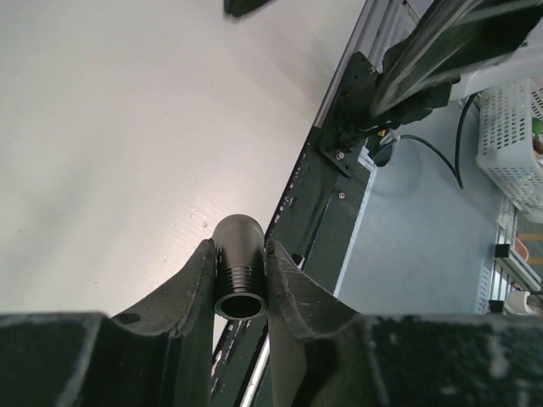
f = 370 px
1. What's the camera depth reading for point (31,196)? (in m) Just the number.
0.280
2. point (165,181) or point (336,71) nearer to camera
point (165,181)
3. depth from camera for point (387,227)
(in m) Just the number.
0.557
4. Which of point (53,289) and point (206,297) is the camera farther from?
point (53,289)
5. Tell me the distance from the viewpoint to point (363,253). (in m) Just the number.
0.516
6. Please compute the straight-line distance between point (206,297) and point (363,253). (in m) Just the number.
0.440
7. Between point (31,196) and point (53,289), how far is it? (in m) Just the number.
0.078
